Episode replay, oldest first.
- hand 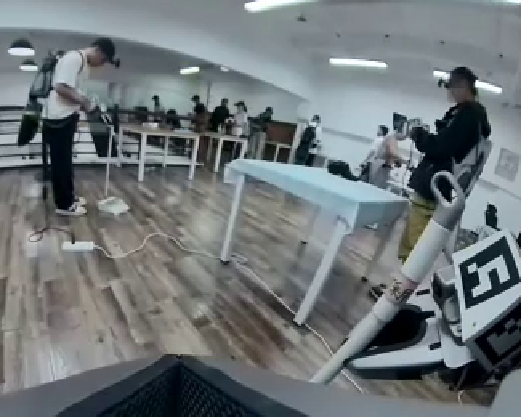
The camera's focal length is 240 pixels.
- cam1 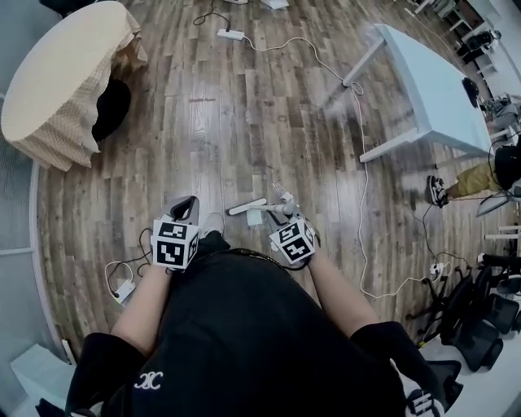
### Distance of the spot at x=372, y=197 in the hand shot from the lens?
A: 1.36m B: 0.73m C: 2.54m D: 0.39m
A

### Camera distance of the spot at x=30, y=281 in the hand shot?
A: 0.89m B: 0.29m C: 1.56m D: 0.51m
A

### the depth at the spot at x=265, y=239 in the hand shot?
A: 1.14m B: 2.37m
B

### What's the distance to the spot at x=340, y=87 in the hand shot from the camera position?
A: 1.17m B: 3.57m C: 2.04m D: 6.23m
D

